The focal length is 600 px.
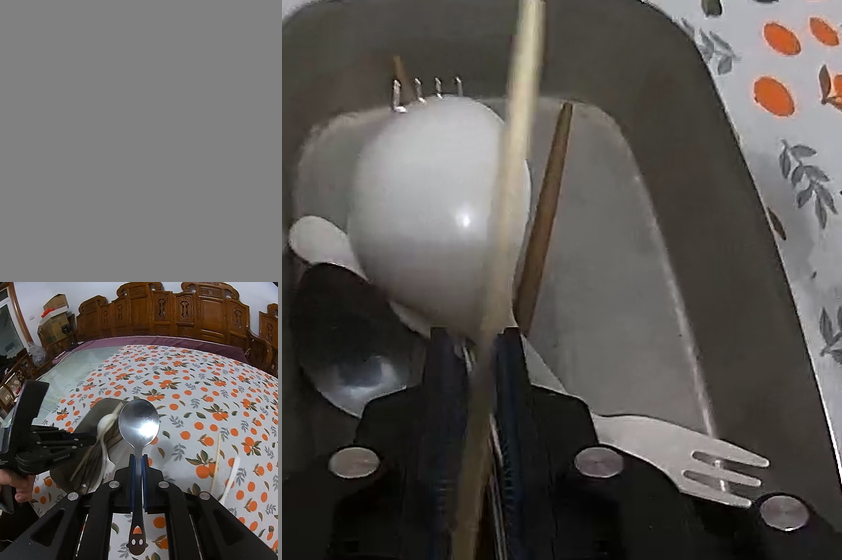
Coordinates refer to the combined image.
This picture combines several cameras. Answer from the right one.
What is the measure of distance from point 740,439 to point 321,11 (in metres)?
0.169

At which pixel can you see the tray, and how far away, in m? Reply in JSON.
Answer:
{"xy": [730, 160], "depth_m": 0.155}

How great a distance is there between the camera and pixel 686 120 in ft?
0.566

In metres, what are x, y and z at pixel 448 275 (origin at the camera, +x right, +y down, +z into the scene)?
(-0.027, -0.001, 0.141)

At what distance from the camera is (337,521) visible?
0.070m

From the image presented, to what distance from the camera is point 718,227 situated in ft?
0.550

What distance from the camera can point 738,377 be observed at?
6.68 inches

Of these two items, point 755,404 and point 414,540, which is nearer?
point 414,540

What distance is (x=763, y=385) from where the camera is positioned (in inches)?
6.22

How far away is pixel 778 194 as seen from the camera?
0.220 metres

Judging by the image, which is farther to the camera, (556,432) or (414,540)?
(556,432)

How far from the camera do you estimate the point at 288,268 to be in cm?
15.1

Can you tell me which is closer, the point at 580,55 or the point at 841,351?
the point at 580,55

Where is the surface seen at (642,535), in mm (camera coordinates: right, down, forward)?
(11, 32, 70)

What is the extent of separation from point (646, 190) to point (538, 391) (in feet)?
0.382

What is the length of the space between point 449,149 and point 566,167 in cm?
6.2

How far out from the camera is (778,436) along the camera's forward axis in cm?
15.4

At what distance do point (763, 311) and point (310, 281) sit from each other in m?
0.122
